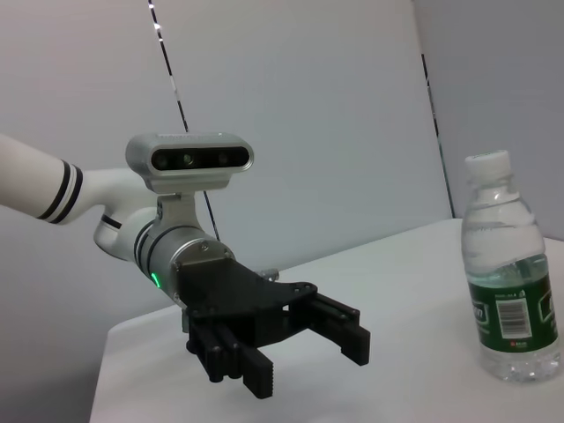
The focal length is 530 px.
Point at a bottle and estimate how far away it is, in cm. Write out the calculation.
Location: (511, 281)
Endpoints: (485, 154), (528, 382)
Apparent size = sqrt((528 - 485)**2 + (382 - 154)**2) = 232 px
Actual size ~ 17.9 cm
Depth = focal length * actual size / apparent size = 530 * 17.9 / 232 = 40.9 cm
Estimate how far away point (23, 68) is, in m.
0.739
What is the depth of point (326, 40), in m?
0.840
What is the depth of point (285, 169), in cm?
85.9
